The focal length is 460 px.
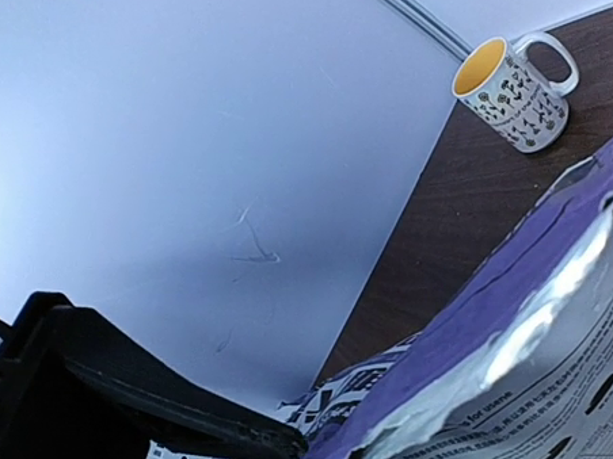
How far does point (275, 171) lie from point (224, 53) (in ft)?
0.679

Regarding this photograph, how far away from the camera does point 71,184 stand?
61.5 centimetres

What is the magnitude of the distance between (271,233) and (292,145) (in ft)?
0.469

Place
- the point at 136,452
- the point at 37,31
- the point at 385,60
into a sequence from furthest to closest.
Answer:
the point at 385,60 → the point at 37,31 → the point at 136,452

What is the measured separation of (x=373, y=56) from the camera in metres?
0.770

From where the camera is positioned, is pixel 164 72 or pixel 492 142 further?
pixel 164 72

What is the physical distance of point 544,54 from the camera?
569 mm

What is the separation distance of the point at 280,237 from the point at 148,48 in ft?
1.194

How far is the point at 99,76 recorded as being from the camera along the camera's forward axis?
0.624 meters

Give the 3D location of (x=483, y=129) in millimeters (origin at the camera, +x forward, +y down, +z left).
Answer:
(626, -148, -256)

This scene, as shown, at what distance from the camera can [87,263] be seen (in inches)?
24.52

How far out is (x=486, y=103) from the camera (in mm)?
454

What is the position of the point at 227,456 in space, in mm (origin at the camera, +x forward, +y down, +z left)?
(134, 73, 26)

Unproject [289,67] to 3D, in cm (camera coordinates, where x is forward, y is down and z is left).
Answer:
(72.1, -26.5, 3.0)

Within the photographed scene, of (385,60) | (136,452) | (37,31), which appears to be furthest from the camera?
(385,60)

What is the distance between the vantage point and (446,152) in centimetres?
69.5

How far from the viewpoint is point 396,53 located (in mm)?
785

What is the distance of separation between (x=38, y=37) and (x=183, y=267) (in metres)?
0.430

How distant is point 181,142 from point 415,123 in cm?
40.9

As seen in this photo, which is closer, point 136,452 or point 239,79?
point 136,452

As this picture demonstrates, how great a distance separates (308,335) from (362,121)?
36.8cm

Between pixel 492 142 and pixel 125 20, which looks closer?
pixel 492 142

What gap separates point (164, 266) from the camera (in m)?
0.663
